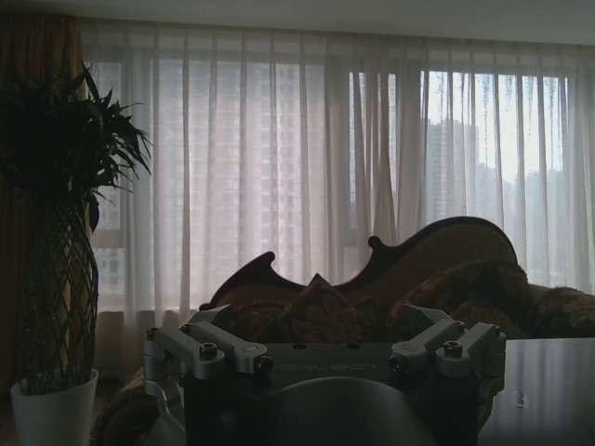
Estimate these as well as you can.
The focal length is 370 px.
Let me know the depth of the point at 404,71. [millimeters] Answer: 2530 millimeters
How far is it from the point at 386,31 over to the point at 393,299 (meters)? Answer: 1.693 meters
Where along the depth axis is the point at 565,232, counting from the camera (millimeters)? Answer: 2614 millimeters
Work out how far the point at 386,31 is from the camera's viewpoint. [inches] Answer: 90.7 inches
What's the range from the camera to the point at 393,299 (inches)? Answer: 68.1 inches
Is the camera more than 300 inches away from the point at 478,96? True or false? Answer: false
